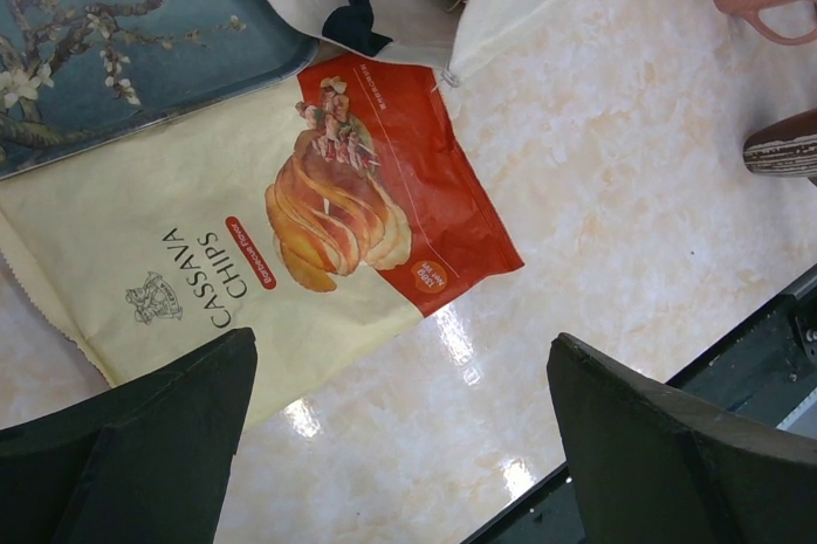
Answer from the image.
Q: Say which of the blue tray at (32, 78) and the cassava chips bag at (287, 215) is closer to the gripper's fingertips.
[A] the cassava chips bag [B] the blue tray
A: [A]
